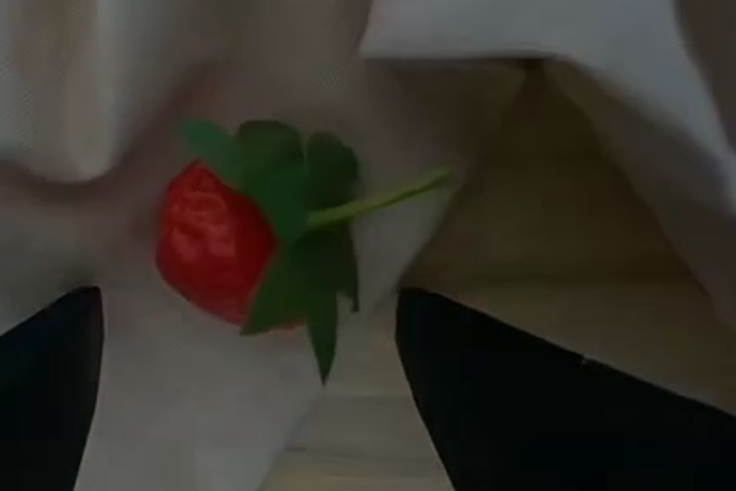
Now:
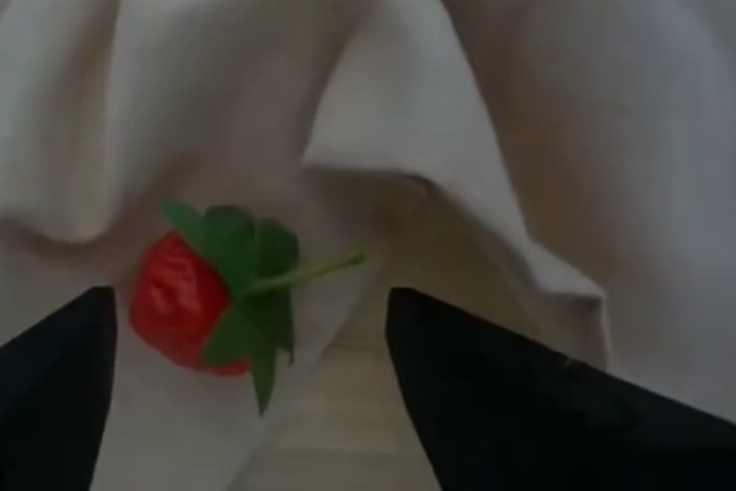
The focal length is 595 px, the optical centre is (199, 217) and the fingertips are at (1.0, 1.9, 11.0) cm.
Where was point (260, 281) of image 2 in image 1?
[314, 214]
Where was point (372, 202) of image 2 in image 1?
[452, 96]
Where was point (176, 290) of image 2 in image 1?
[206, 234]
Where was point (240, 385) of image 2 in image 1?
[294, 339]
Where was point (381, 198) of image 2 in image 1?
[464, 90]
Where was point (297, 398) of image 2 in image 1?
[362, 343]
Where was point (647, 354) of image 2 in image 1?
out of view
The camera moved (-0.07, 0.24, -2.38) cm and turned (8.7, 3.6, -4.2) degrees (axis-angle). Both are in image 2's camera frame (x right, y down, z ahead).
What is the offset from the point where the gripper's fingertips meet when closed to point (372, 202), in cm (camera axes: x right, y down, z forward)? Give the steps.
In image 1: (452, 96)
Lens distortion: small
With the camera's turn undone = (452, 96) rotated by (-8.7, -3.6, 4.2) degrees = (410, 206)
Parallax in x = 410 − 372 = 38 px
Pixels from centre = 410 − 199 = 211 px
Depth = (focal length × move right − pixels from centre × move ahead) / parallax = (595 × (-0.07) − 211 × (-2.38)) / 38 = (-41.65 − (-502.18)) / 38 = 460.53 / 38 = 12.1 cm
Right of the camera = (x − centre x) × depth / focal length = (372 − 199) × 12.1 / 595 = 3.5 cm
Down from the camera = (y − centre y) × depth / focal length = (202 − 217) × 12.1 / 595 = -0.3 cm
Offset = (right, down, depth) − fingertips = (3.5, -0.3, 12.1) − (1.0, 1.9, 11.0) = (2.5, -2.2, 1.1) cm
Is that point where the fingertips would close? no
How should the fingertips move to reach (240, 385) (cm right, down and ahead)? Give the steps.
In image 1: (294, 339)
Lens distortion: small
With the camera's turn undone = (294, 339) rotated by (-8.7, -3.6, 4.2) degrees = (246, 441)
Parallax in y = 441 − 385 = 56 px
Pixels from centre = 441 − 217 = 224 px
Depth = (focal length × move down − pixels from centre × move ahead) / parallax = (595 × 0.24 − 224 × (-2.38)) / 56 = (142.8 − (-533.12)) / 56 = 675.92 / 56 = 12.1 cm
Right of the camera = (x − centre x) × depth / focal length = (240 − 199) × 12.1 / 595 = 0.8 cm
Down from the camera = (y − centre y) × depth / focal length = (385 − 217) × 12.1 / 595 = 3.4 cm
Offset = (right, down, depth) − fingertips = (0.8, 3.4, 12.1) − (1.0, 1.9, 11.0) = (-0.2, 1.5, 1.1) cm
Is that point where the fingertips would close? no
